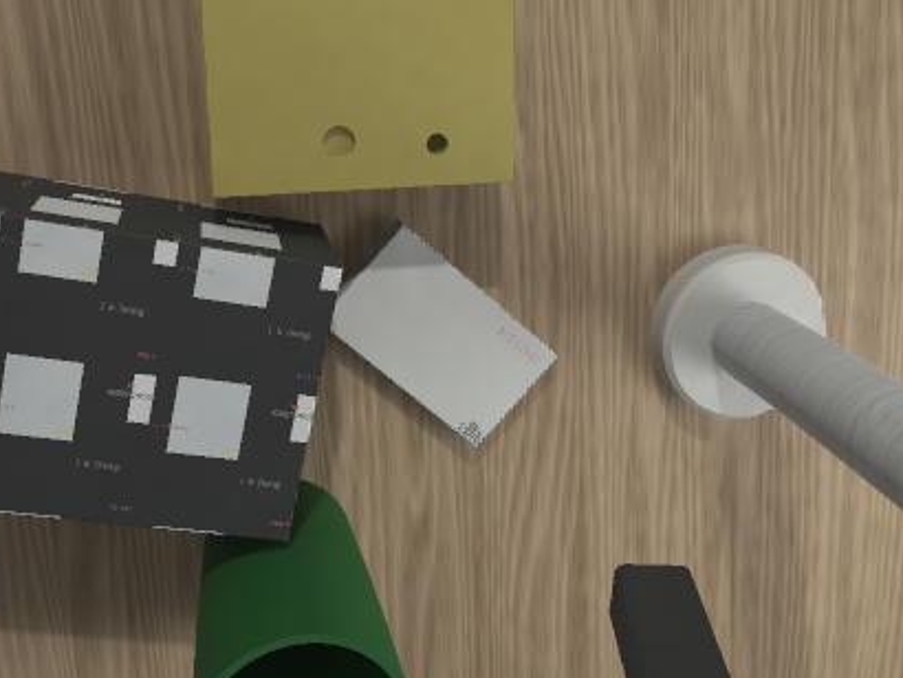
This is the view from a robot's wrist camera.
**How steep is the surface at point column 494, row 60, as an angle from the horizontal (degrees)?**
0

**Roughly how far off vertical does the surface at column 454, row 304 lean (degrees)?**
90

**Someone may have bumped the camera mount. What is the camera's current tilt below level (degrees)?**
67

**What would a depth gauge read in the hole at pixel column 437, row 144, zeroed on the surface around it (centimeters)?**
0.9

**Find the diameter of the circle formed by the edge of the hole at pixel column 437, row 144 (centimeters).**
0.9

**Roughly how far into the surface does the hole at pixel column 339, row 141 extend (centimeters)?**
0.4

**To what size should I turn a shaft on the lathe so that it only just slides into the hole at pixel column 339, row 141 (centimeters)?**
1.4

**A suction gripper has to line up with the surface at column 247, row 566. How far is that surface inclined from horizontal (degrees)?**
88

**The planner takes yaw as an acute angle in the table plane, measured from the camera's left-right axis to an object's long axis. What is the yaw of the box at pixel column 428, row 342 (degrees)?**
43

